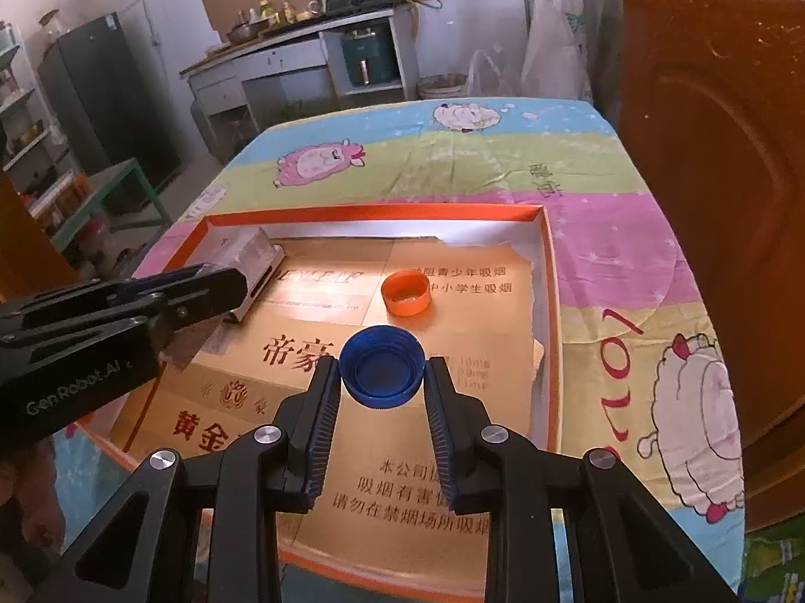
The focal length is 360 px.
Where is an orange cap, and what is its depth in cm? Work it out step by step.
Position in the image: (406, 293)
Edge pixels: (383, 300), (430, 287)
Span in the image = sqrt((430 - 383)^2 + (300 - 287)^2) = 49 px
True span ≈ 3.0 cm
Depth = focal length * true span / span in the image = 360 * 3.0 / 49 = 22.0 cm
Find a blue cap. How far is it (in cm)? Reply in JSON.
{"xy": [383, 368], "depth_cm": 12.7}
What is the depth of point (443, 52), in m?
1.619
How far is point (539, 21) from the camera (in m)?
0.992
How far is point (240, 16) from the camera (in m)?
1.657
